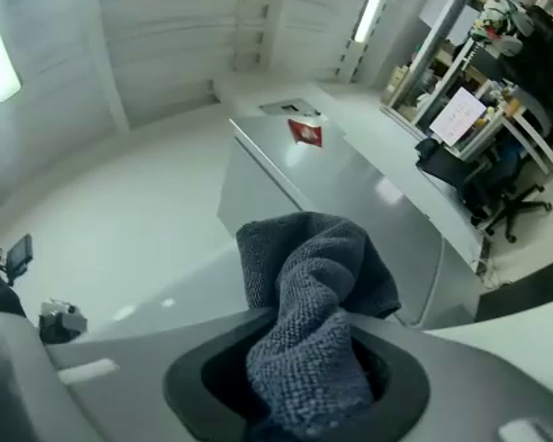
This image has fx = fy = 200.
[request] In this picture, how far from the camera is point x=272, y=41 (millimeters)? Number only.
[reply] 1451
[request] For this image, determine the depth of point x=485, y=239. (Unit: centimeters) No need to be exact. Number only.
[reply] 109
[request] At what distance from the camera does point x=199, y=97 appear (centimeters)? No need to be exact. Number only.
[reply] 169
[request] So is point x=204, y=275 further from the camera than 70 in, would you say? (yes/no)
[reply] no
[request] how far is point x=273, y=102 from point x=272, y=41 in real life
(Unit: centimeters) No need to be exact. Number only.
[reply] 74
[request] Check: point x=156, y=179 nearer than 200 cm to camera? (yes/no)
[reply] yes
